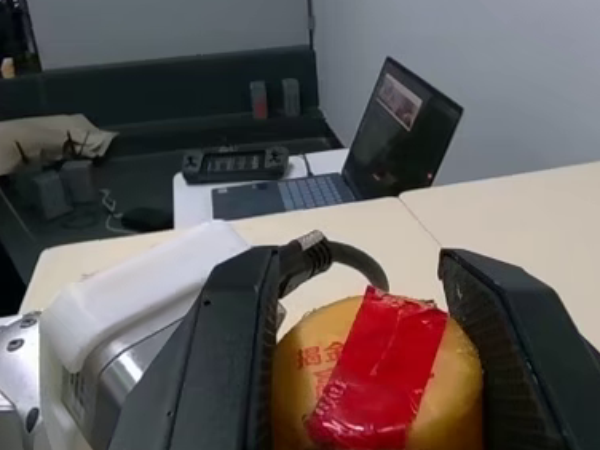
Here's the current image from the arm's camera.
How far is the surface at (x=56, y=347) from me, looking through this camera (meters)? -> 0.137 m
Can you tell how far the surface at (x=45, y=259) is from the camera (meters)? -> 0.663 m
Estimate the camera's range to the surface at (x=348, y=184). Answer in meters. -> 1.051 m
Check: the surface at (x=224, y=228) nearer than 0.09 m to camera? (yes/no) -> No
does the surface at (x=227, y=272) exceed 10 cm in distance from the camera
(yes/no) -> No
